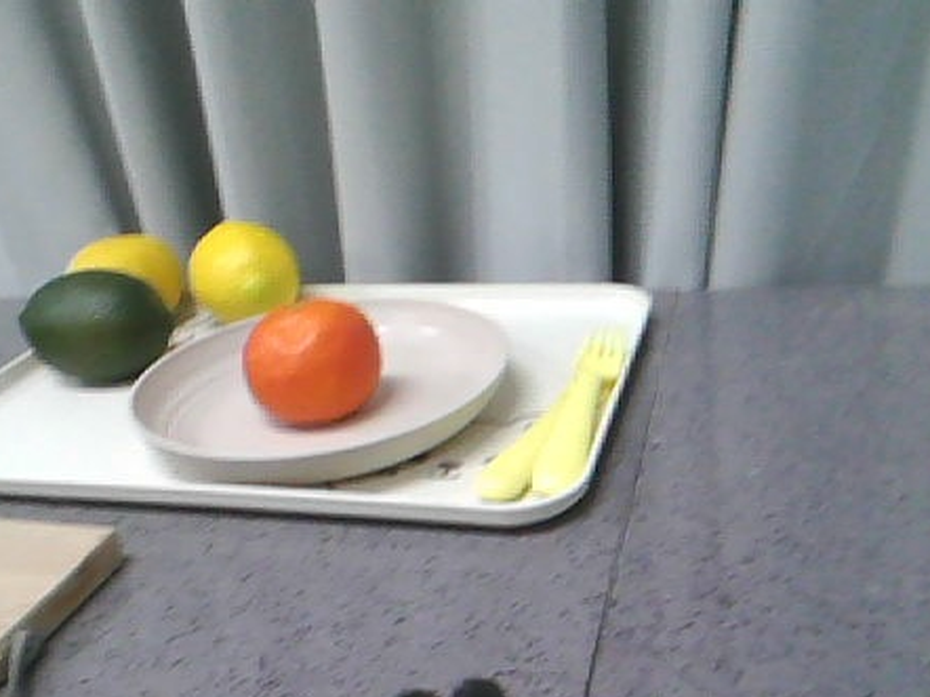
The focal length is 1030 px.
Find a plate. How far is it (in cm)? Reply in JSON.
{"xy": [445, 356], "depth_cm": 60.2}
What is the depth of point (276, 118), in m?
0.730
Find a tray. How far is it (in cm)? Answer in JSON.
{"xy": [30, 432], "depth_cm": 57.8}
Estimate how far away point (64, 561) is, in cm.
42.6
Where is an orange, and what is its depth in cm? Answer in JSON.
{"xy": [310, 356], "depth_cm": 50.4}
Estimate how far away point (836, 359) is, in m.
0.557
